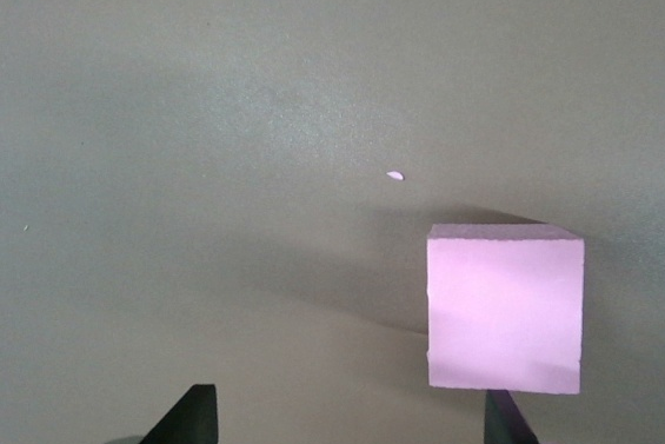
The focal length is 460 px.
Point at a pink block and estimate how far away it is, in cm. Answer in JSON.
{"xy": [506, 282], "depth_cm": 17.7}
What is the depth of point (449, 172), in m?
0.233
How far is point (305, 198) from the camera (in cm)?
24.9
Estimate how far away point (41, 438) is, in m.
0.304
